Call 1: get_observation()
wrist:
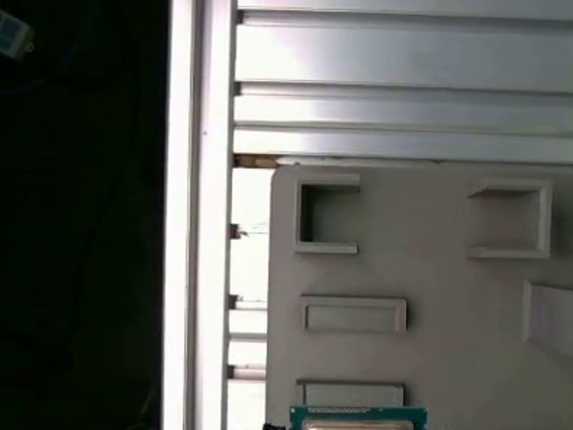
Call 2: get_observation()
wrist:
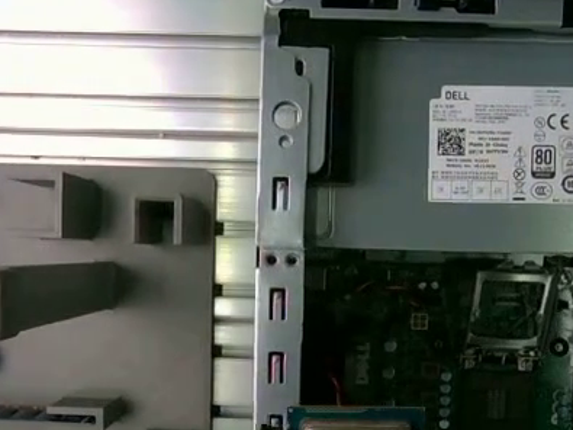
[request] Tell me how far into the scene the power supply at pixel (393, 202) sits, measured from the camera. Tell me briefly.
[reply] 0.210 meters, roughly.
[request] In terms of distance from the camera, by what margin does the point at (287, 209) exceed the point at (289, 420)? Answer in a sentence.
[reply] The point at (287, 209) is farther by 0.047 meters.
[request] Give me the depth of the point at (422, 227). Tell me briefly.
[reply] Maybe 0.209 meters.
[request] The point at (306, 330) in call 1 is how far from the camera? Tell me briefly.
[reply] Depth: 0.313 meters.
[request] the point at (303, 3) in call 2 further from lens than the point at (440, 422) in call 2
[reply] No
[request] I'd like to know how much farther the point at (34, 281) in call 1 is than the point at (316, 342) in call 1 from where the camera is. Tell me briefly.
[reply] 0.882 meters behind.
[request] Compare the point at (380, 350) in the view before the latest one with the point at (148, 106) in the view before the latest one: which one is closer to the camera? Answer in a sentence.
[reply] That's the point at (380, 350) in the view before the latest one.
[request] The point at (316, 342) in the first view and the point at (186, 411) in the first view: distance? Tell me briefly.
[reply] Straight line: 0.086 meters.
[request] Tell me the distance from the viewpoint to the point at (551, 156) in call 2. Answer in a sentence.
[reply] It's about 0.206 meters away.
